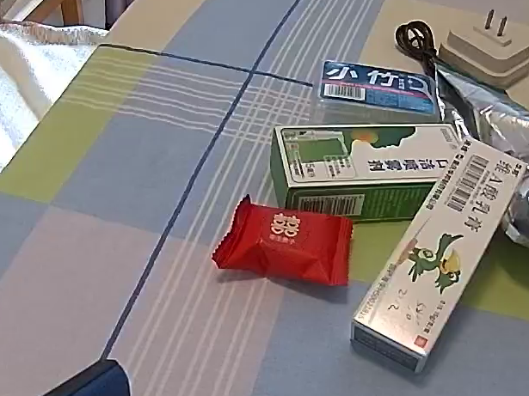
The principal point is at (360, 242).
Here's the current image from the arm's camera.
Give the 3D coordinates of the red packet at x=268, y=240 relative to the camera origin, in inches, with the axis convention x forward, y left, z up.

(12.8, 1.4, -0.6)

